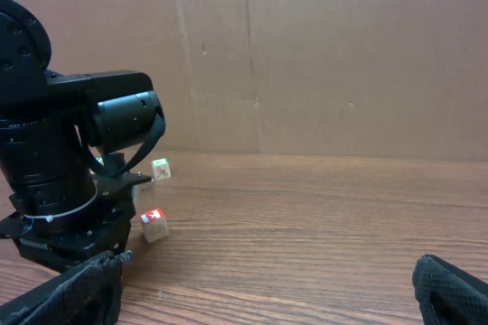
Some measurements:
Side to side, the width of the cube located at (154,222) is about 30 mm.
